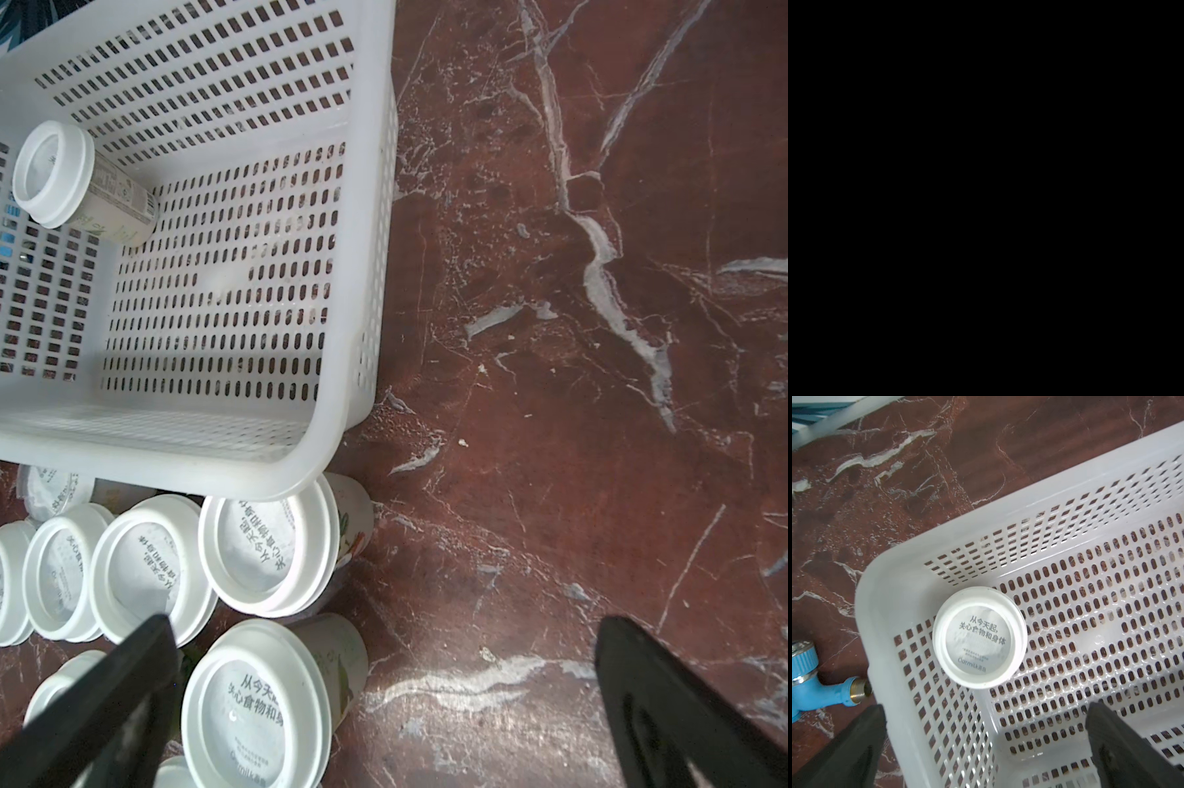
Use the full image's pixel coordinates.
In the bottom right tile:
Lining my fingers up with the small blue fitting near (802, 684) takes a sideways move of 19 cm to the left.
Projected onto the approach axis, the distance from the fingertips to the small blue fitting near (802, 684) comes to 10 cm.
